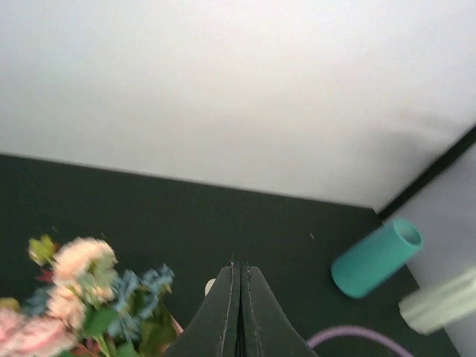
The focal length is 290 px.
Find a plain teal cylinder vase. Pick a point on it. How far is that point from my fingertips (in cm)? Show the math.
Where the fingertips would meet: at (240, 281), depth: about 9.6 cm
Plain teal cylinder vase: at (369, 263), depth: about 62.4 cm
Ahead = object depth - fingertip depth = 62.4 - 9.6 = 52.8 cm
Right of the fingertips: about 28.1 cm
Down from the fingertips: about 14.6 cm
Total distance = sqrt(ahead^2 + right^2 + down^2) = sqrt(52.8^2 + 28.1^2 + 14.6^2) = 61.6 cm
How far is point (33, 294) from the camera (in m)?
0.463
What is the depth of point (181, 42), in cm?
52.5
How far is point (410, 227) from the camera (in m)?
0.609
